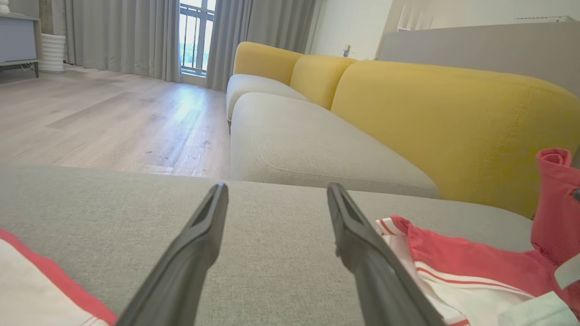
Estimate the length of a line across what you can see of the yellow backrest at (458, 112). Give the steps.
Actual size ≈ 40.8 cm
Endpoints: (441, 193), (468, 69)
Apparent size = √((468 − 441)² + (193 − 69)²) = 127 px
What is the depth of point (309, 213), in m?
0.34
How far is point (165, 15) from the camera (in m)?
3.04
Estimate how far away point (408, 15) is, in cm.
165.4
